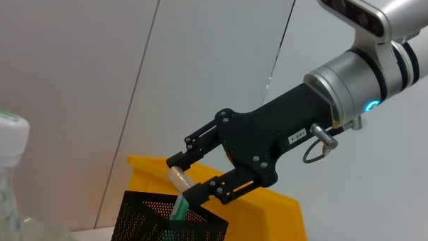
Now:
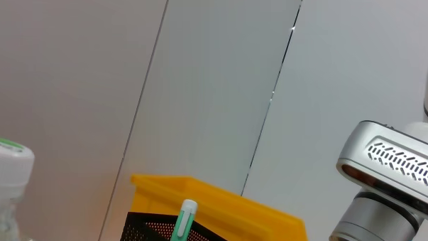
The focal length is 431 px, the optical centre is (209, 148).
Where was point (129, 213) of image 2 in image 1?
[126, 192]
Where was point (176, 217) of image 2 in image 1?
[173, 196]
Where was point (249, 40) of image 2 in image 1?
[247, 22]
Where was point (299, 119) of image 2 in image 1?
hidden
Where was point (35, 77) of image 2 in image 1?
[31, 56]
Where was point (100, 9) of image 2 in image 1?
out of view
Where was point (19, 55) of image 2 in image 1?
[15, 34]
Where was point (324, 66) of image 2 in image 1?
[322, 49]
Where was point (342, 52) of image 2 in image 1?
[340, 34]
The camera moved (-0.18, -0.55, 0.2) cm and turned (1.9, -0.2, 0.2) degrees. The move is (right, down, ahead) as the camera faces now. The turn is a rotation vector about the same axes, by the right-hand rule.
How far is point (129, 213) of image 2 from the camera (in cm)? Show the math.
Same point in image 1: (126, 192)
Lens distortion: small
Corrected for the turn = (126, 192) rotated by (-1.9, 0.2, -0.2) degrees = (127, 207)
Parallax in y = 207 - 213 = -6 px, too small to triangulate
Depth by eye ≈ 38.7 cm
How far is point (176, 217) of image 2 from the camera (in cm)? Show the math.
Same point in image 1: (173, 196)
Lens distortion: small
Corrected for the turn = (173, 196) rotated by (-1.9, 0.2, -0.2) degrees = (175, 211)
Parallax in y = 211 - 217 = -6 px, too small to triangulate
Depth by eye ≈ 43.4 cm
